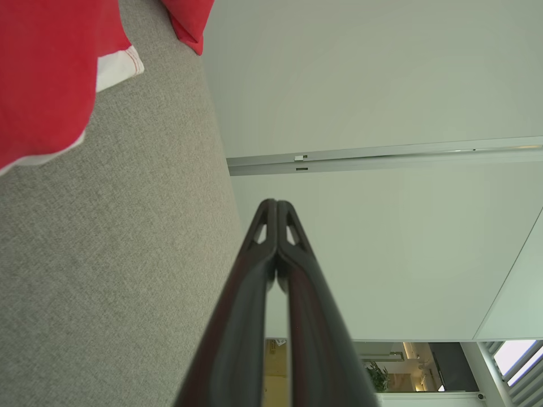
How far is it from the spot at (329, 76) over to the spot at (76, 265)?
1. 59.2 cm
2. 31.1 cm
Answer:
1. 59.2 cm
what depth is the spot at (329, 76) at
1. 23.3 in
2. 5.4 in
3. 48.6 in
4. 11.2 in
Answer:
1. 23.3 in
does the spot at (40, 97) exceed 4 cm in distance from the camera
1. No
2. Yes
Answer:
2. Yes
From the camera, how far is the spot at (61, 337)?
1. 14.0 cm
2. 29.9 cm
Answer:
1. 14.0 cm
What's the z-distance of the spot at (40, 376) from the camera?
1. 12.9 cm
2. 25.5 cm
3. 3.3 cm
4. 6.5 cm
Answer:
1. 12.9 cm
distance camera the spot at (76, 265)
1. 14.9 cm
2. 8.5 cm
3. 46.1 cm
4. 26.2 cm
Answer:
1. 14.9 cm
